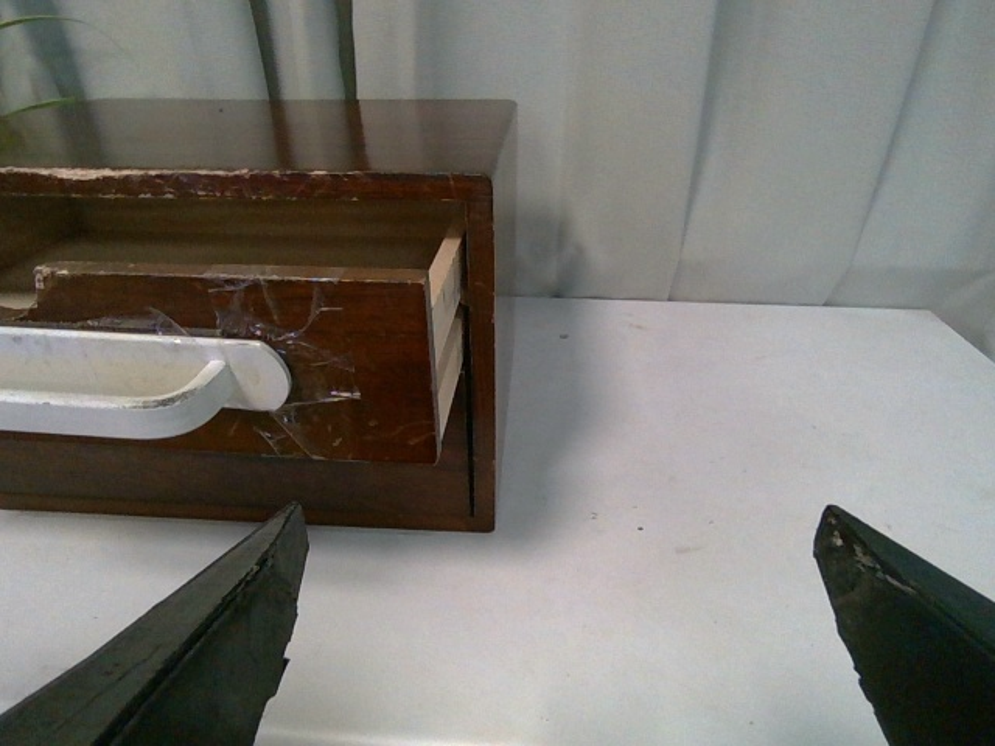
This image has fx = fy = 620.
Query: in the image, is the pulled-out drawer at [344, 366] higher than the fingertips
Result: Yes.
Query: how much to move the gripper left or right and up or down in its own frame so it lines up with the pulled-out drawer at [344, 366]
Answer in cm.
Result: Left: 6.3 cm, down: 3.5 cm.
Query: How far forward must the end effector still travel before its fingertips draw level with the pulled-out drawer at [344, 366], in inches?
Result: 4.6 in.
